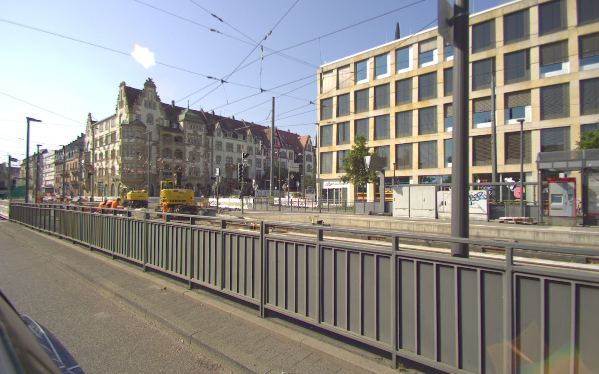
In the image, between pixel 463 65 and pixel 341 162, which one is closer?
pixel 463 65

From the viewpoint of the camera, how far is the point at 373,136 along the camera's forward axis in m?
38.7

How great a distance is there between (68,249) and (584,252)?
13649 millimetres

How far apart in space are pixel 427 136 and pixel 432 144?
998 mm

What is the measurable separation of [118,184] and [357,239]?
6720 centimetres

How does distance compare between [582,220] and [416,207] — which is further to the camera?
[416,207]

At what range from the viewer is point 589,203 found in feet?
40.7

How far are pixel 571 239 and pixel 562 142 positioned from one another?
76.7ft

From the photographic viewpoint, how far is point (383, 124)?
125 ft

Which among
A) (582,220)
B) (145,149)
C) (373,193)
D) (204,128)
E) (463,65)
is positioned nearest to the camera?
(463,65)

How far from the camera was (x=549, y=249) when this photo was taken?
9203mm

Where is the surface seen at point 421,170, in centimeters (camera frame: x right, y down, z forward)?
(1404, -166, 3451)

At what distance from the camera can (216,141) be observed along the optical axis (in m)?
78.7

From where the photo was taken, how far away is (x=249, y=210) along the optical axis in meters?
27.6

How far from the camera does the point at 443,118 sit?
1315 inches

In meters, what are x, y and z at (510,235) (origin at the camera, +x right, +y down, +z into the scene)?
(7.36, 1.64, 10.63)

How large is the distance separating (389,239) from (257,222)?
10479 millimetres

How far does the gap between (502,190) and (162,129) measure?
63.4 metres

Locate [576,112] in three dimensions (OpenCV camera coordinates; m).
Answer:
(23.71, -5.99, 26.23)

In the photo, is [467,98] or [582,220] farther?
[582,220]

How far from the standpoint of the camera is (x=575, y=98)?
2625 centimetres

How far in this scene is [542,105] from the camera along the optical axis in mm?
27972

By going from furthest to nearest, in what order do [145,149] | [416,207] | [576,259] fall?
[145,149] → [416,207] → [576,259]
